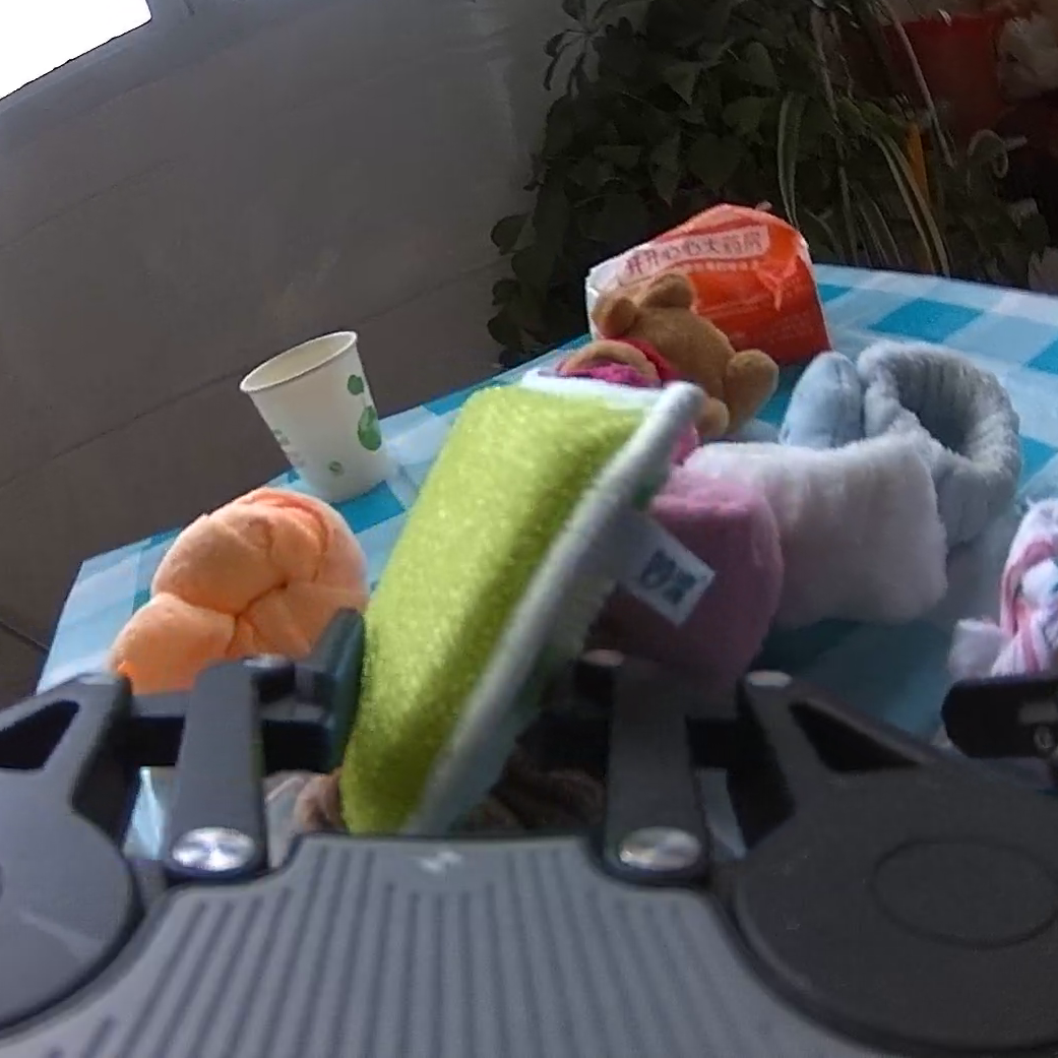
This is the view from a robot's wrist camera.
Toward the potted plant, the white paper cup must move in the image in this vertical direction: up.
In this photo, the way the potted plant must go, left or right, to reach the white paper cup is left.
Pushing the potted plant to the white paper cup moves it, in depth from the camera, closer
